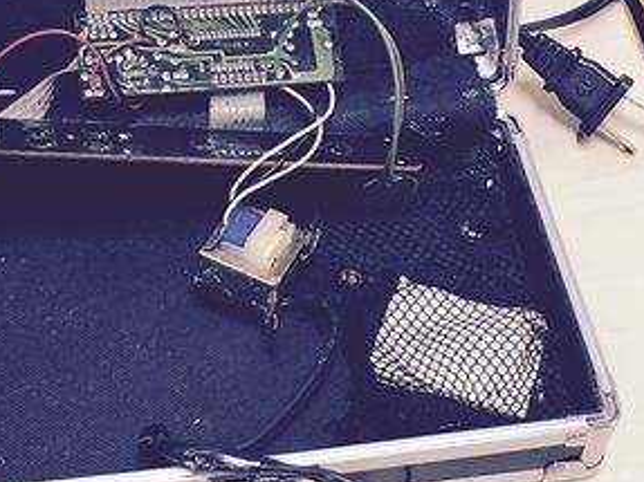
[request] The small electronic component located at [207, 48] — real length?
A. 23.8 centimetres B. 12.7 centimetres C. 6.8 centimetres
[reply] C
